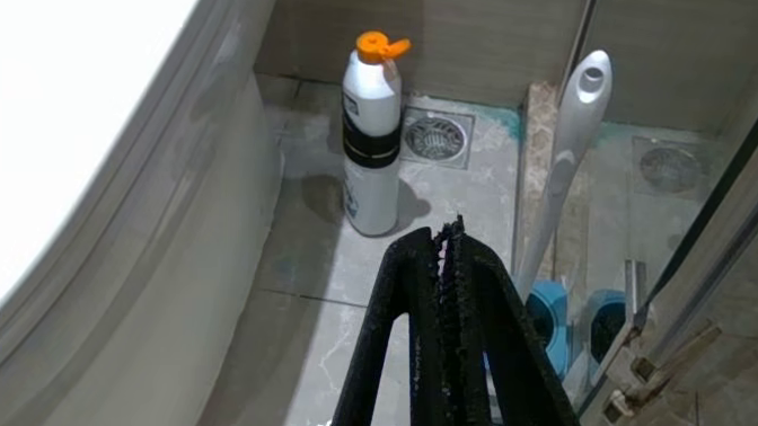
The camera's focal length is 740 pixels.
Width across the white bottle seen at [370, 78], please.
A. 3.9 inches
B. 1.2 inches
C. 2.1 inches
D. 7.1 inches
C

